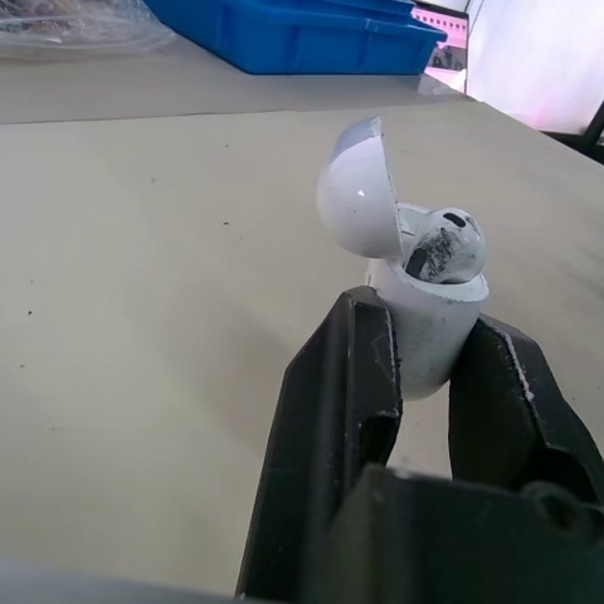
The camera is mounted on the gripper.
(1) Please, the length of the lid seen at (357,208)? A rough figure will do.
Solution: About 22 mm
